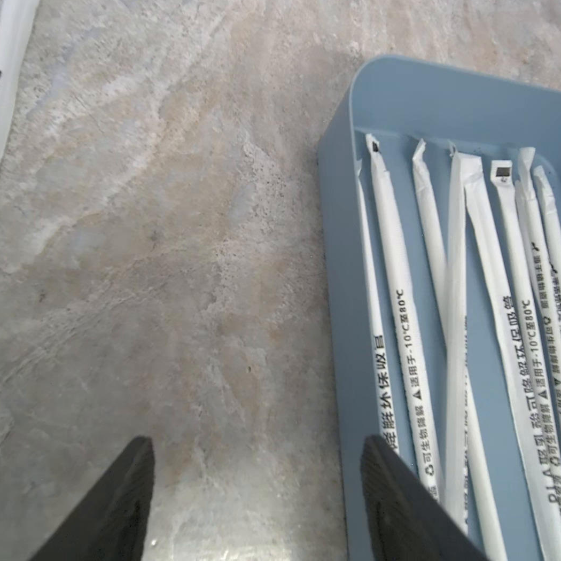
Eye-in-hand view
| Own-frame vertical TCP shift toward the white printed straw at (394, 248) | up |
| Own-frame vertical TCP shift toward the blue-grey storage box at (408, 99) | up |
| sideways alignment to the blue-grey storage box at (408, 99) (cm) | right by 6.9 |
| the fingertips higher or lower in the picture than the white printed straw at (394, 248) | lower |
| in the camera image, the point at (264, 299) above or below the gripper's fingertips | above |
